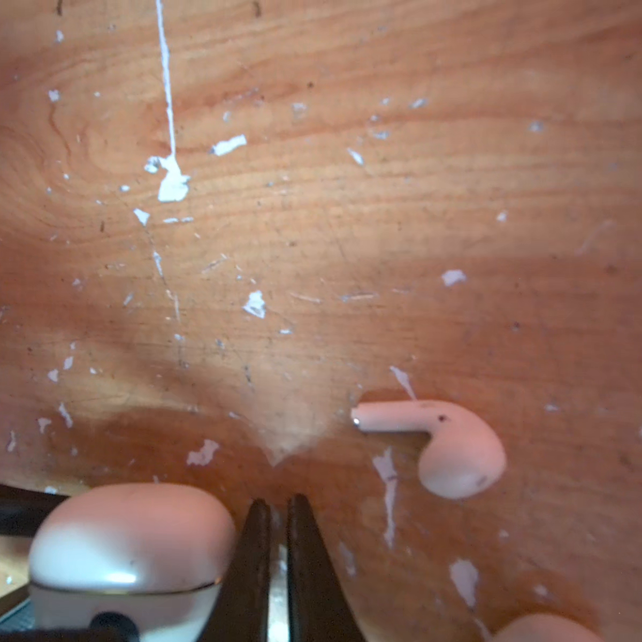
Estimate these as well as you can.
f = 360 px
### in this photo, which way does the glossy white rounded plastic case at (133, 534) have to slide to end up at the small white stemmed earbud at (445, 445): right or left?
right

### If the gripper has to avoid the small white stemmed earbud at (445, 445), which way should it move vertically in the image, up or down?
down

